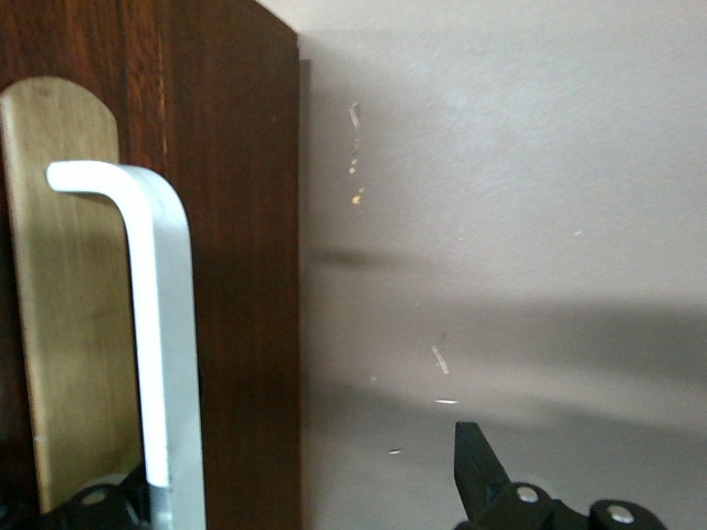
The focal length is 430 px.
<question>Say the depth of the white bar at x=165, y=331.</question>
<answer>10.8 cm</answer>
<question>How far is the spot at pixel x=167, y=234 from me, looking through this camera?</question>
<answer>10.8 cm</answer>
<question>distance from camera to the spot at pixel x=651, y=395?</question>
<answer>20.1 cm</answer>
<question>The spot at pixel x=635, y=128 is how far from the camera?</question>
<answer>18.9 cm</answer>
<question>Looking at this photo, what's the depth of the spot at pixel x=634, y=166?</question>
<answer>19.1 cm</answer>
